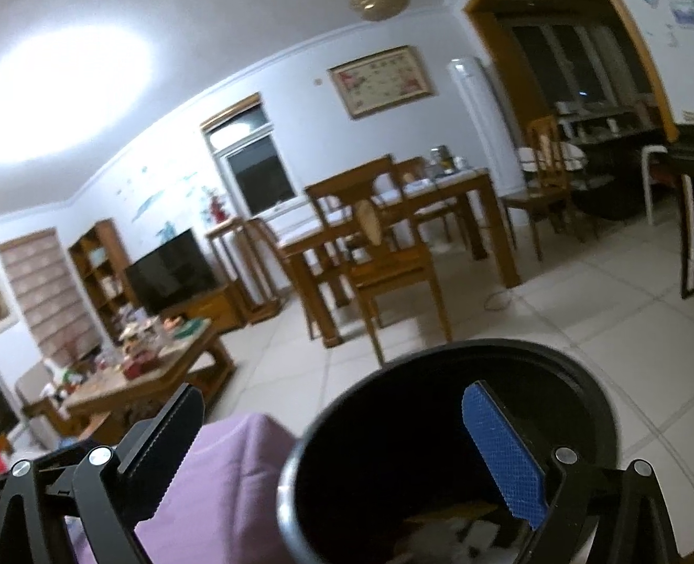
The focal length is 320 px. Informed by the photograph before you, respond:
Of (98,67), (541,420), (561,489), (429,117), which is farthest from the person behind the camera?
(429,117)

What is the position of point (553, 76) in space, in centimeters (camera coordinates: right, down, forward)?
(261.3, -260.8, 284.1)

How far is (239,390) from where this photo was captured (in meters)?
2.026

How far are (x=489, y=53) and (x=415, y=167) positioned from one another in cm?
168.1

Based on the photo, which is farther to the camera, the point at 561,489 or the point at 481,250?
the point at 481,250

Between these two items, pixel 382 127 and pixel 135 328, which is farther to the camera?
pixel 382 127

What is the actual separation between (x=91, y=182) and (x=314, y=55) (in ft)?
11.305

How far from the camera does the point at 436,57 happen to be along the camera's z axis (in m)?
2.957

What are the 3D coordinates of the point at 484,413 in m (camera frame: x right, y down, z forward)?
(0.042, 0.039, 0.087)

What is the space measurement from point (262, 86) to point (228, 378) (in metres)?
3.075

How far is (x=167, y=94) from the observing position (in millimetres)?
2731

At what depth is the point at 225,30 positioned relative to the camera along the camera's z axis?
2.180 m

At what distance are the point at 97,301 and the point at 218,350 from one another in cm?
284.8

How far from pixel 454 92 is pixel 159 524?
398.2cm

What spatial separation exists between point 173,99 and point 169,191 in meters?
1.151

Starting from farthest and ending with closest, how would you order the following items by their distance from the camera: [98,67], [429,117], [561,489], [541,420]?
[429,117]
[98,67]
[541,420]
[561,489]

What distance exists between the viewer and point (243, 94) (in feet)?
10.289

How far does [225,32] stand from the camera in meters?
2.209

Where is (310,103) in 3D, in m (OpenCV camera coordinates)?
(-0.383, -1.980, 3.192)

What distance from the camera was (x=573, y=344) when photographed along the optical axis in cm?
117.1

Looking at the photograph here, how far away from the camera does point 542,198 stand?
6.841 ft

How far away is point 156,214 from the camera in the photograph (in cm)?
355.8

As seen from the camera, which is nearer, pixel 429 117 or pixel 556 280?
pixel 556 280
